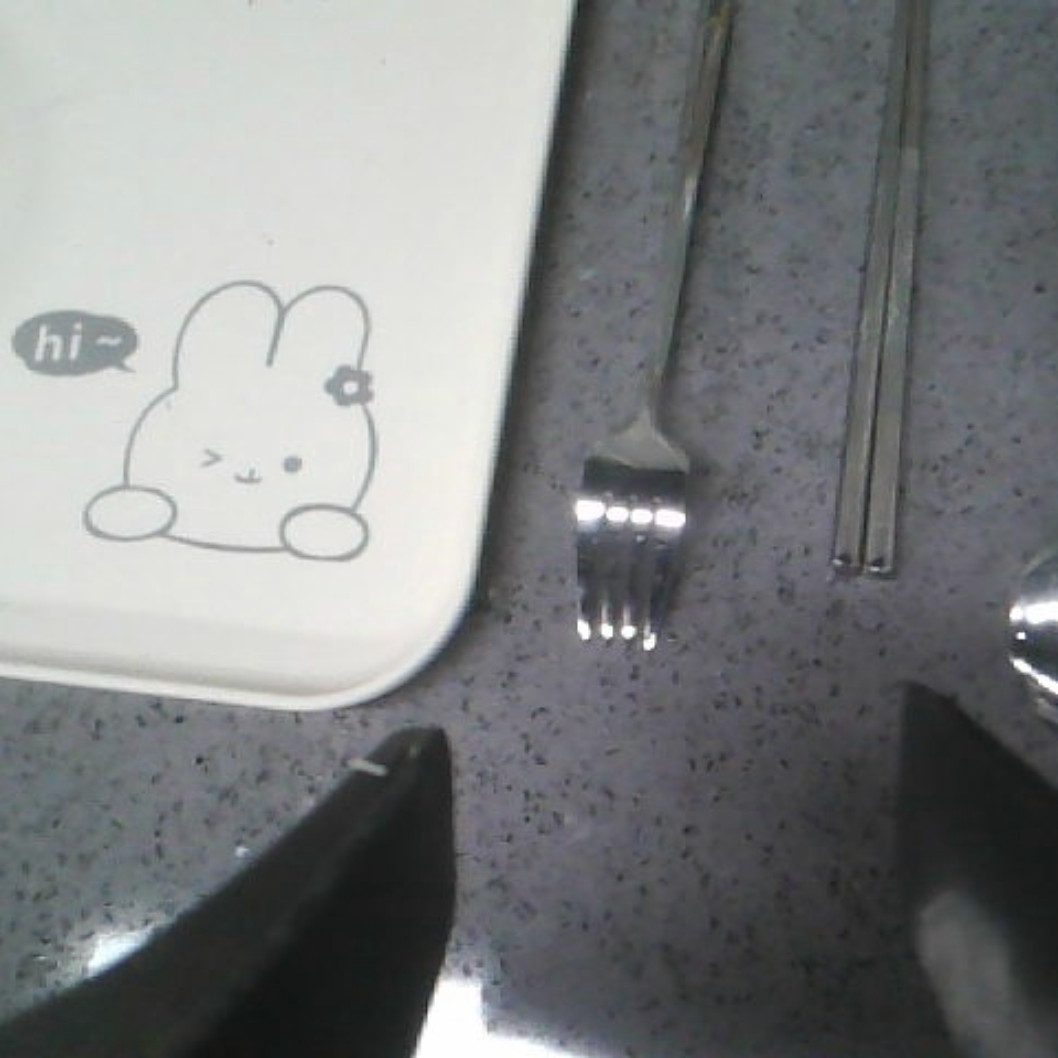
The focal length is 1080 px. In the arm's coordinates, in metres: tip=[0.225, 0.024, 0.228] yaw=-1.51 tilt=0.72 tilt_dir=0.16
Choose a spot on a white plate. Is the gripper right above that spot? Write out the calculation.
White plate: pixel (250, 219)
Spot straight below the gripper: (735, 855)
Gap right in the image ≈ -0.121 m
Gap up in the image ≈ 0.160 m
Image right, in the arm's axes = (cos(yaw), sin(yaw)) = (cos(-1.51), sin(-1.51)) = (0.061, -0.998)
Image up, in the arm's axes = (-sin(yaw), cos(yaw)) = (0.998, 0.061)
Move = gap right × image right + gap up × image up = -0.121 × (0.061, -0.998) + 0.160 × (0.998, 0.061) = (0.152, 0.131) m
Goal = tip + move = (0.225, 0.024) + (0.152, 0.131) = (0.377, 0.155) m
Length of the move = √(0.152² + 0.131²) = 0.201 m
Lined up (within 0.02 m)? 0.201 ≥ 0.02, so no
